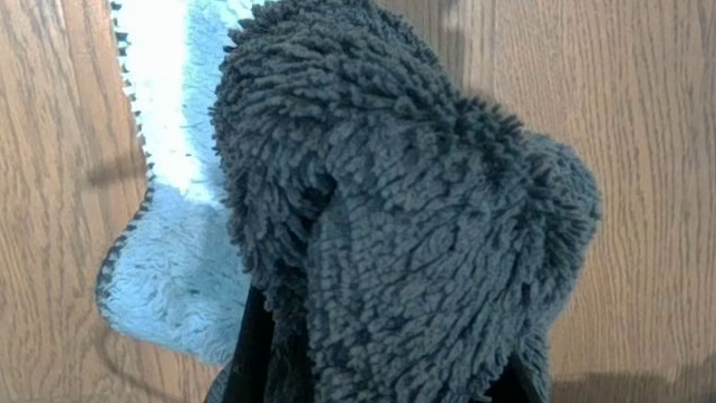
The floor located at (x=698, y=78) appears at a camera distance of 49.4 centimeters.
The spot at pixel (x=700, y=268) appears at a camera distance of 54.1 centimeters.
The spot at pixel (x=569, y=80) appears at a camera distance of 49.1 centimeters.
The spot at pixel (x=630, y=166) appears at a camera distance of 51.3 centimeters.
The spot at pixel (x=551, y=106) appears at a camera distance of 49.7 centimeters.
